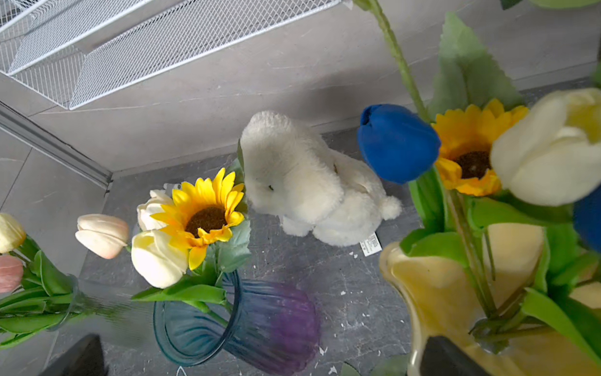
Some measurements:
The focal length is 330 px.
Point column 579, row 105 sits 11.5 cm from the camera.
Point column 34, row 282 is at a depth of 35.9 cm.
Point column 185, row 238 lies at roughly 23.9 cm from the camera.
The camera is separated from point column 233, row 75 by 53.0 cm.
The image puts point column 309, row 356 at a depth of 43.5 cm.
